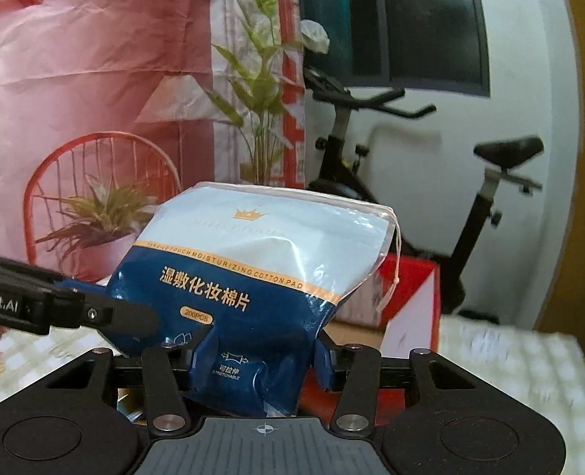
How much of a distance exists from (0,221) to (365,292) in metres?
0.699

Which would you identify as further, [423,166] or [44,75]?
[423,166]

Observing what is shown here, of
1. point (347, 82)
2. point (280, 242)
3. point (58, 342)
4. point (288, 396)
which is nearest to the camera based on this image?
point (288, 396)

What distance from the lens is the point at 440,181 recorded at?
3.920 feet

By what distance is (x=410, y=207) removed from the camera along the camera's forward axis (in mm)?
1306

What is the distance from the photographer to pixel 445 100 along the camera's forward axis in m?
1.090

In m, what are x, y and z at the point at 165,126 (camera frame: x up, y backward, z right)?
(0.279, -0.686, -0.305)

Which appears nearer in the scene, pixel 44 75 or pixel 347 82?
pixel 44 75

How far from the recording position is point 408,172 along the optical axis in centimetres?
127.5

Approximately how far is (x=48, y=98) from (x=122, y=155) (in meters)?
0.228

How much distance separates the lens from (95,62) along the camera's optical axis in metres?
0.498

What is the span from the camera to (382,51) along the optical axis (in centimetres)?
130.0

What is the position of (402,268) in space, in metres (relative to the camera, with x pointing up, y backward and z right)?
(-0.040, -0.409, 0.153)

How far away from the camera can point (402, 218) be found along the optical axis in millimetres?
1340

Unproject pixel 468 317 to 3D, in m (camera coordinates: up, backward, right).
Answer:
(-0.334, -1.179, 0.785)

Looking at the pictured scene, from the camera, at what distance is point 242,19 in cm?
76.4

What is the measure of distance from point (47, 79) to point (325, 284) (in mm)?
682

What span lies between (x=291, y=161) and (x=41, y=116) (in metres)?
0.804

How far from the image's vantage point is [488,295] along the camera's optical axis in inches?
45.80

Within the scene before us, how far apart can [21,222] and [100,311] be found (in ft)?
1.896

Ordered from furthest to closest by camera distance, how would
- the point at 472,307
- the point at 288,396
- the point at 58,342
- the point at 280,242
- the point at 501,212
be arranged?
the point at 472,307, the point at 501,212, the point at 58,342, the point at 280,242, the point at 288,396

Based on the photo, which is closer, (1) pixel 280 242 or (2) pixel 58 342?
(1) pixel 280 242

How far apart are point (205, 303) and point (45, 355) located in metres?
0.414
